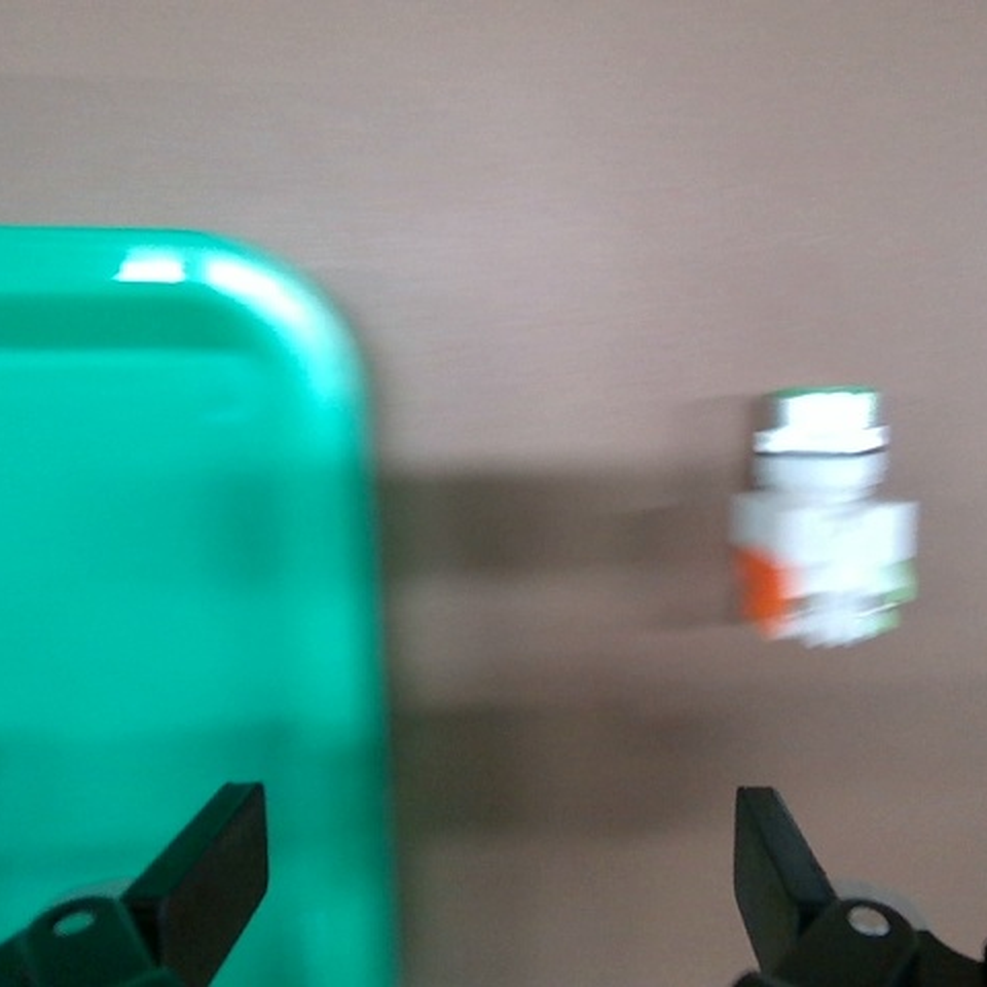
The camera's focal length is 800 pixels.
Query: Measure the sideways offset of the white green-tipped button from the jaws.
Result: 7.7 cm to the right.
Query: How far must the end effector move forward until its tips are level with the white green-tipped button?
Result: 3.5 cm.
